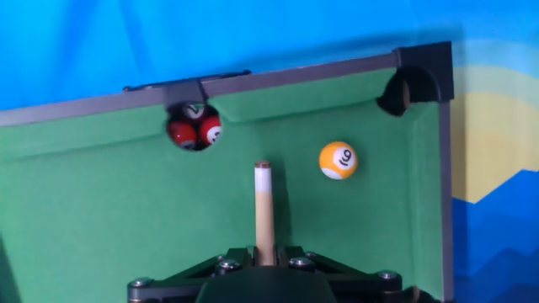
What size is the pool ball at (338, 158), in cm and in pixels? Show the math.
True span ≈ 2.6 cm
Edges: (338, 141), (338, 179)
Apparent span = 179 - 141 = 38 px
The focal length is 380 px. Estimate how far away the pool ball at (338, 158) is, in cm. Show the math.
Depth = focal length × true span / apparent span = 380 × 2.6 / 38 = 26.0 cm
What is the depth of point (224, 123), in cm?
25.8
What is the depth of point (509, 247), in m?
0.39
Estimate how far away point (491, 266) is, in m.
0.39
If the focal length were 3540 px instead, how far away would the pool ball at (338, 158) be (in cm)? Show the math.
Depth = focal length × true span / apparent span = 3540 × 2.6 / 38 = 242.2 cm
